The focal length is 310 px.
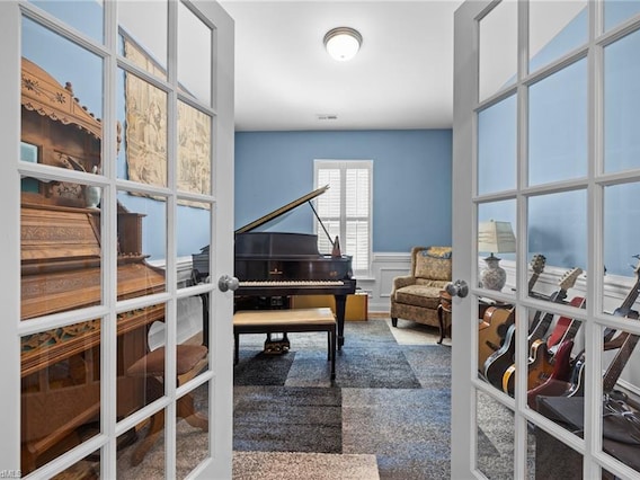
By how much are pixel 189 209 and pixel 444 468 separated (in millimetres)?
1612

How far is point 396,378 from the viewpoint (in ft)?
8.00

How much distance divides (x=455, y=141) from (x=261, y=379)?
2.18m

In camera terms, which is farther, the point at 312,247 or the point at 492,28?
the point at 312,247

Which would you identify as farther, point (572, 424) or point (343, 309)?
point (343, 309)

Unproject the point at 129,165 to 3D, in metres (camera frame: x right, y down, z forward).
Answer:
(-0.54, -0.21, 0.91)

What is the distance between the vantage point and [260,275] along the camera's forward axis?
3053 mm

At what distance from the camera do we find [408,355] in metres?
2.92

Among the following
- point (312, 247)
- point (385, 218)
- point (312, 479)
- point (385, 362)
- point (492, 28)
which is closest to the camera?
point (492, 28)

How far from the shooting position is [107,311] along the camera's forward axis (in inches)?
32.4

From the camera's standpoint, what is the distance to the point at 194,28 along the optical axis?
112 centimetres

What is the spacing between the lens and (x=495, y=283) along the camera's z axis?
1.04m

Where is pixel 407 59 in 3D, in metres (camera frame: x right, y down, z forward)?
(0.79, -1.62, 2.75)

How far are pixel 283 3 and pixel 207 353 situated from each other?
228cm

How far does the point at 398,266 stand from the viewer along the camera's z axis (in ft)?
15.3

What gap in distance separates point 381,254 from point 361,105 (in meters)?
2.12

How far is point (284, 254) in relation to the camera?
125 inches

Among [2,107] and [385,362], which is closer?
[2,107]

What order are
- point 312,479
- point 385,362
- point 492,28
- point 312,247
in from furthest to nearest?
1. point 312,247
2. point 385,362
3. point 312,479
4. point 492,28

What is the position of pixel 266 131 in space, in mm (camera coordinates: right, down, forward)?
(-806, -1658, 4776)

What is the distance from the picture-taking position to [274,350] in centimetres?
293

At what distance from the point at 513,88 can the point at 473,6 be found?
1.27 feet

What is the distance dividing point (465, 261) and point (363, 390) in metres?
1.53
